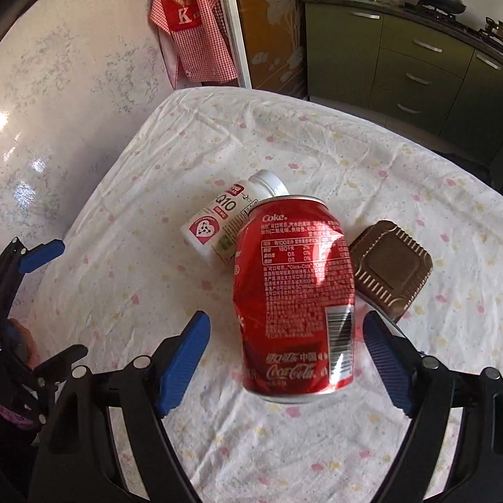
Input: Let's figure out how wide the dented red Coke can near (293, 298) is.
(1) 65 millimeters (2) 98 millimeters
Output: 1
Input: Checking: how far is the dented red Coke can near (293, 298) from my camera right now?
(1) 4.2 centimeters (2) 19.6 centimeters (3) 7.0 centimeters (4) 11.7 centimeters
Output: 4
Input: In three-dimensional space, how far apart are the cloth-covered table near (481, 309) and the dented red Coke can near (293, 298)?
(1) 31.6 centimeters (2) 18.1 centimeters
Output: 2
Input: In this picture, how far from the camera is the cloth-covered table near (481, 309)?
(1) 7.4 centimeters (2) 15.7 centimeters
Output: 2
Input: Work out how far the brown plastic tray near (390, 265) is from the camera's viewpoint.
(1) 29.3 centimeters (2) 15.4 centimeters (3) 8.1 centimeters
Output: 2
